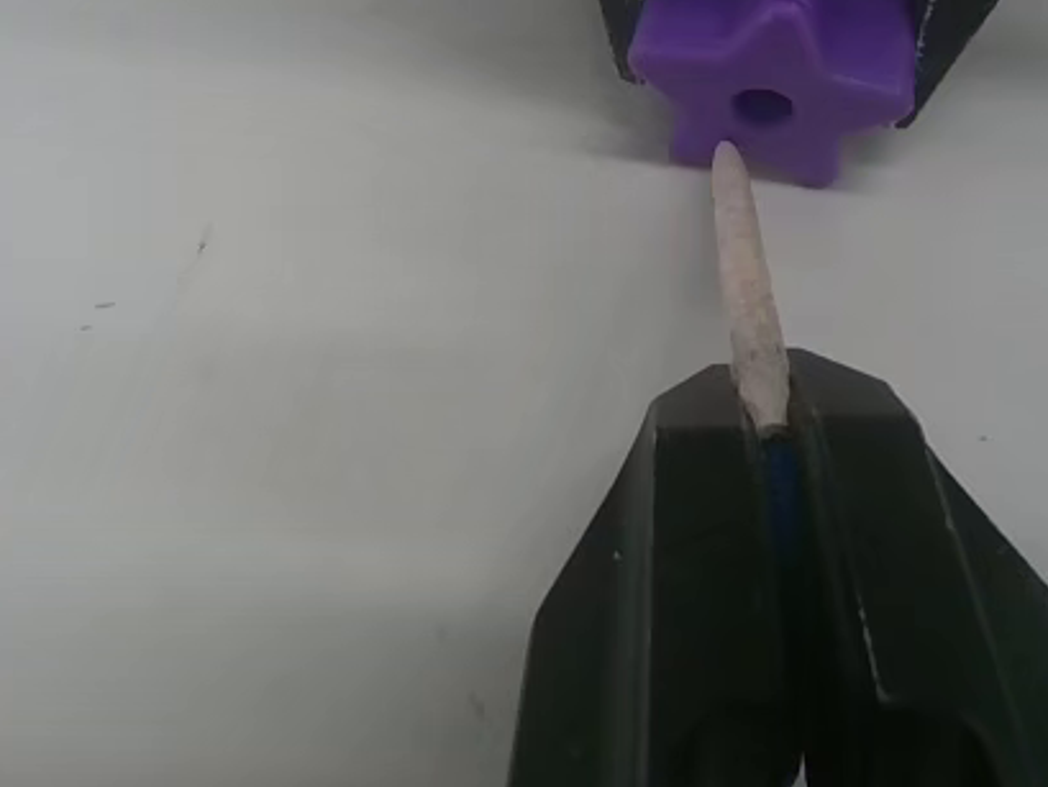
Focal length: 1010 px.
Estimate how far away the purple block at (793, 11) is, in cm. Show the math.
Physical span ≈ 3.1 cm
Edge pixels: (644, 11), (910, 11)
Span in pixels = 910 - 644 = 266 px
Depth = focal length · physical span / span in pixels = 1010 · 3.1 / 266 = 11.8 cm
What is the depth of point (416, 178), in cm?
13.1
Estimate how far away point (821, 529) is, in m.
0.067
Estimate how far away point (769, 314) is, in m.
0.108
